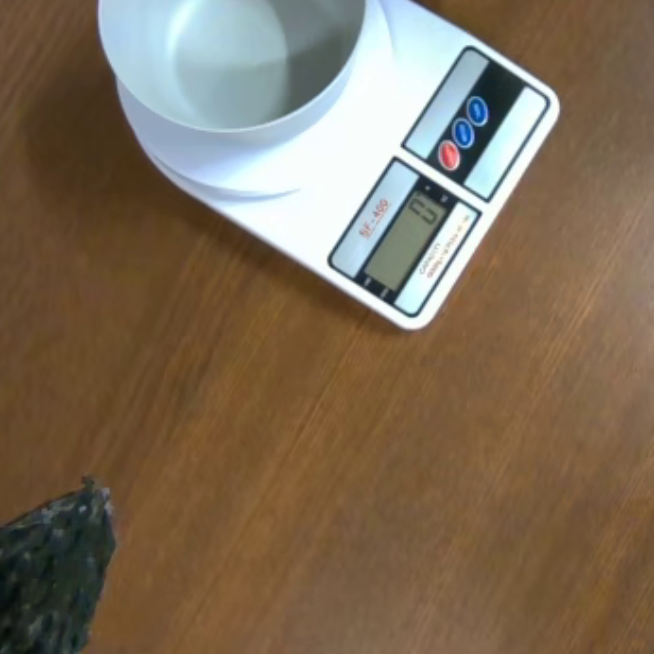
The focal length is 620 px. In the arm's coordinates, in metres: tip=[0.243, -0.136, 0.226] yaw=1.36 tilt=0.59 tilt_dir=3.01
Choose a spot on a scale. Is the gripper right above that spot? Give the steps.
Scale: at (371, 197)
Going straight down, the gripper lands at: (428, 434)
Error right in the picture ~ -0.030 m
Error up in the picture ~ 0.124 m
Picture right, in the arm's axes = (cos(yaw), sin(yaw)) = (cos(1.36), sin(1.36)) = (0.209, 0.978)
Picture up, in the arm's axes = (-sin(yaw), cos(yaw)) = (-0.978, 0.209)
Move = error right * picture right + error up * picture up = -0.030 * (0.209, 0.978) + 0.124 * (-0.978, 0.209) = (-0.128, -0.003) m
Target = tip + move = (0.243, -0.136) + (-0.128, -0.003) = (0.115, -0.139) m
Length of the move = sqrt((-0.128)**2 + (-0.003)**2) = 0.128 m
Lined up (within 0.02 m)? 0.128 >= 0.02, so no
